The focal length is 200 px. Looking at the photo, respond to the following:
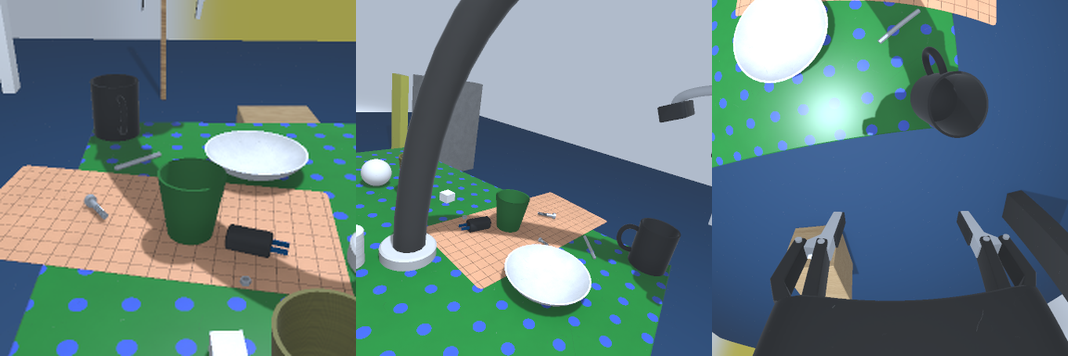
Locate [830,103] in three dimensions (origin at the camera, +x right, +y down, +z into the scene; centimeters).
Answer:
(-8.8, -10.9, 27.5)

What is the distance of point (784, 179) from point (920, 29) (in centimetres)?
108.6

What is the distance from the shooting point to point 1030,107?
103.5 cm

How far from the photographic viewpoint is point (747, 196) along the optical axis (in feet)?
3.574

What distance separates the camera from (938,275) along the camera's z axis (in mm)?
1623

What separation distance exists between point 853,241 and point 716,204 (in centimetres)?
105.0

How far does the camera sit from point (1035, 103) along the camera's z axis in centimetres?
102.3

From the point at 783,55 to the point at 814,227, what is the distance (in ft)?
3.810

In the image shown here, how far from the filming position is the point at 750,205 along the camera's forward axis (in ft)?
3.680

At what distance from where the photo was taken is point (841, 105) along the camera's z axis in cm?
27.9

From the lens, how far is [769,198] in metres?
1.115

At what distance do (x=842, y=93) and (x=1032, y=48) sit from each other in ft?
4.287

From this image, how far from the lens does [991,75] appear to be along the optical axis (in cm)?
93.3

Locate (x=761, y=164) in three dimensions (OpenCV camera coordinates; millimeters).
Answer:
(-745, -76, 1012)

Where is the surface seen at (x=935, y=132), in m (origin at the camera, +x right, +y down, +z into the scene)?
(0.246, -0.241, 1.054)

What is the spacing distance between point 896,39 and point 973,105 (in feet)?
0.469

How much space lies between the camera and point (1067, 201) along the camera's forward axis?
1.487m
